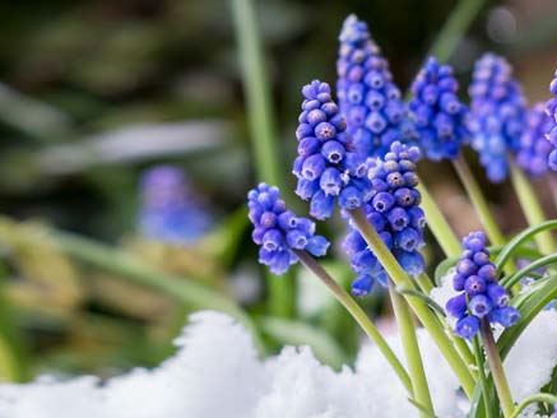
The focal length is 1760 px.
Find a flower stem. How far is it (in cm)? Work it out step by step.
Location: (414, 301)
Endpoints: (352, 209), (473, 389)
Size in the image = √((473 - 352)² + (389 - 209)²) = 217 px
True size ≈ 5.2 cm
Depth = focal length × true size / size in the image = 1760 × 5.2 / 217 = 42.2 cm
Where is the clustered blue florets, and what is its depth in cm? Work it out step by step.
Location: (390, 218)
Endpoints: (370, 292), (405, 145)
Size in the image = √((405 - 370)² + (292 - 145)²) = 151 px
True size ≈ 3.5 cm
Depth = focal length × true size / size in the image = 1760 × 3.5 / 151 = 40.8 cm
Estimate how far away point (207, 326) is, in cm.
47.4
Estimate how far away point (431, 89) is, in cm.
49.8
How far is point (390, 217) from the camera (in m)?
0.407
